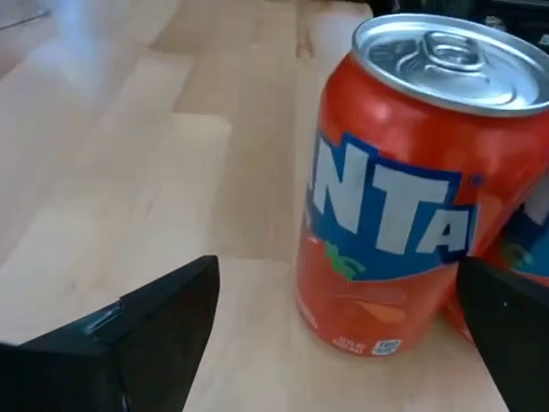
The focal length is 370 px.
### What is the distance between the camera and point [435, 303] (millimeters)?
approximately 127 millimeters

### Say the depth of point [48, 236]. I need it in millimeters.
approximately 199 millimeters

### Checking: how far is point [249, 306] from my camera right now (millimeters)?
approximately 177 millimeters

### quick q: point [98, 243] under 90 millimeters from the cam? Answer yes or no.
no

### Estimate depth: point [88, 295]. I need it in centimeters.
approximately 17.6 centimeters

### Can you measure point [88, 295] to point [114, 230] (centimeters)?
approximately 4.0 centimeters

